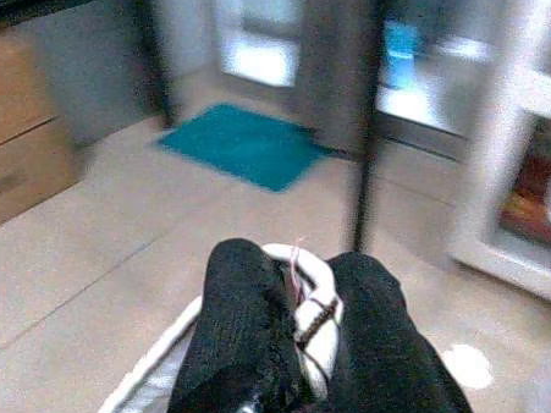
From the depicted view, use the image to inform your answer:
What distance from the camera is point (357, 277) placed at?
76mm

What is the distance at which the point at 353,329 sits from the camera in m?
0.067

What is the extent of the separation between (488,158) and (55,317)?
0.902 m

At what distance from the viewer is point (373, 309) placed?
69 mm

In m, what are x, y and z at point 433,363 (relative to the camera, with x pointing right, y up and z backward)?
(0.021, -0.021, -0.065)

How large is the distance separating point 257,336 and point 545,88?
0.885 m

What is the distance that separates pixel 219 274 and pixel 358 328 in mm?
29

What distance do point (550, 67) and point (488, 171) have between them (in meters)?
0.195

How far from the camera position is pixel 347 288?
0.074 metres

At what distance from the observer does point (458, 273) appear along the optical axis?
1.085 metres

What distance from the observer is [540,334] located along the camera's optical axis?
0.962 meters

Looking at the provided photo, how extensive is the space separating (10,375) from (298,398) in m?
1.025

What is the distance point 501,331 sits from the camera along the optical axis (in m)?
0.967

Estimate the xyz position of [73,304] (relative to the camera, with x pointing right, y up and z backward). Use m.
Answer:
(-0.429, -0.209, -1.030)

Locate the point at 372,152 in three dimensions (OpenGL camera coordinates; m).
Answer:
(0.096, 0.054, -0.504)

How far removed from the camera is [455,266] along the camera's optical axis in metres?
1.097

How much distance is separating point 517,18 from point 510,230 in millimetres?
450

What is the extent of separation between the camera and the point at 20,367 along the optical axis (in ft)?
3.011
